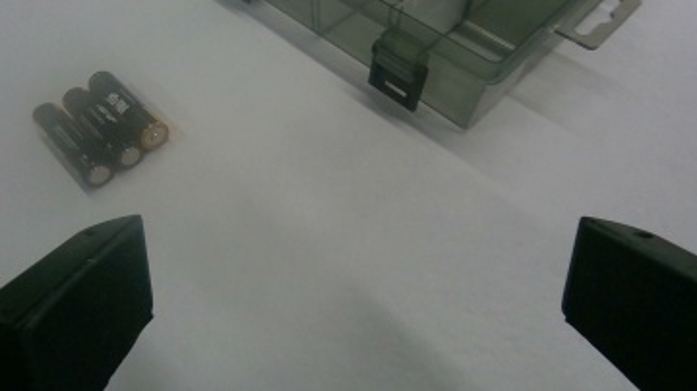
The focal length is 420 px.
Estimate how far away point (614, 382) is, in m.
0.14
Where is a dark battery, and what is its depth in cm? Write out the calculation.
Position in the image: (86, 109)
Endpoints: (93, 136), (115, 115)
Size in the image = sqrt((115 - 93)^2 + (136 - 115)^2) = 30 px
Actual size ≈ 1.4 cm
Depth = focal length * actual size / size in the image = 420 * 1.4 / 30 = 19.6 cm
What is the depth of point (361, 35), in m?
0.20
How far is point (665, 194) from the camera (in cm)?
17.6
